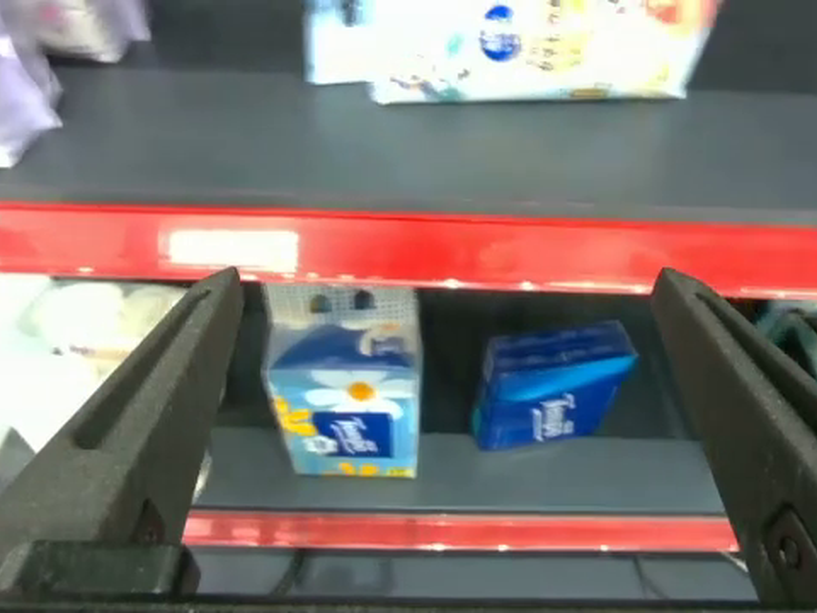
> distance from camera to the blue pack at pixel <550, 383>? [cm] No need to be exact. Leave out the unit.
56
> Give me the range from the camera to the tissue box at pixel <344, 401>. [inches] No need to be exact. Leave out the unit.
20
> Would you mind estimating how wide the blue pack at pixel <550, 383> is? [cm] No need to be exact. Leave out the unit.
15
